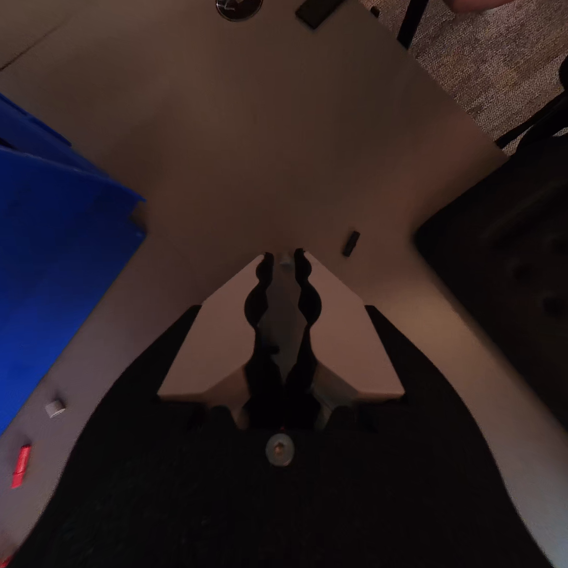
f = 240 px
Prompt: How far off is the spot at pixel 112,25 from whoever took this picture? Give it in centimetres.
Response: 18.0

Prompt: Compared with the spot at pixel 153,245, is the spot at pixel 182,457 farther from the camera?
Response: no

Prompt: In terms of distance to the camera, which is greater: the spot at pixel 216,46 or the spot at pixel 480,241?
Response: spot at pixel 216,46

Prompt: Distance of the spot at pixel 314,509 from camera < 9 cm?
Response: yes

